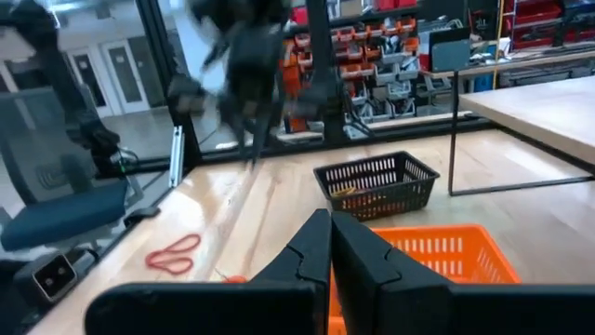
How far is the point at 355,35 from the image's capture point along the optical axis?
2.071 meters

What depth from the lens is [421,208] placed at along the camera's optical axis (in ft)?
1.431

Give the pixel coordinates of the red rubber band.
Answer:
[172, 251]

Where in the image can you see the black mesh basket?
[377, 182]

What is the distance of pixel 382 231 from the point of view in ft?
0.981

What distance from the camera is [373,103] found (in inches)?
88.22

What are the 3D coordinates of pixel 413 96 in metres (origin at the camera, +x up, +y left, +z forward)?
(0.526, -0.828, 2.186)

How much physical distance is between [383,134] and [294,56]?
1.890 meters

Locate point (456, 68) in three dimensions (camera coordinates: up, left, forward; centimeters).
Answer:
(67.3, -105.2, 201.2)

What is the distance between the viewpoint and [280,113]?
0.350 metres

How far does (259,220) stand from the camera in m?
0.486

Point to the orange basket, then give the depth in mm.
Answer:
[437, 255], 291 mm

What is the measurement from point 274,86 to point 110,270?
347 millimetres

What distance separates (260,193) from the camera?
1.891ft

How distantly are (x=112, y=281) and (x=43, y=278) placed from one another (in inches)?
2.86

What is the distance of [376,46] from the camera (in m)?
2.076

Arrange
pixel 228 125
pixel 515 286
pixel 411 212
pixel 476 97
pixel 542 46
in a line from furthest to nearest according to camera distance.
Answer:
pixel 542 46, pixel 411 212, pixel 476 97, pixel 228 125, pixel 515 286

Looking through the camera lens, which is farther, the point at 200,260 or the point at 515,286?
the point at 200,260

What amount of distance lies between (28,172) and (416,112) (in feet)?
7.952

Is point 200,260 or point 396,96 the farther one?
point 396,96
